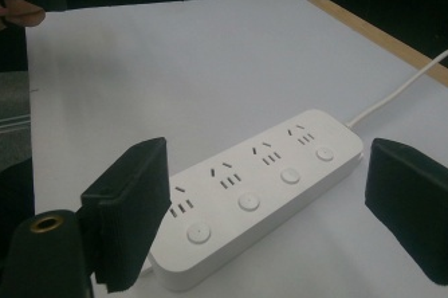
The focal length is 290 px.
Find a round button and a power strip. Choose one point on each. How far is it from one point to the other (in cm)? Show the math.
Round button: pixel (199, 230), depth: about 18.9 cm
Power strip: pixel (243, 191), depth: about 21.6 cm
Offset in the image plane: about 3.6 cm
Depth offset = 21.6 - 18.9 = 2.7 cm
Distance = sqrt(offset in the image plane^2 + depth offset^2) = sqrt(3.6^2 + 2.7^2) = 4.5 cm
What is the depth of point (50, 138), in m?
0.274
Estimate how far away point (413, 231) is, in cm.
7.8
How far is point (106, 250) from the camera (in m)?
0.064
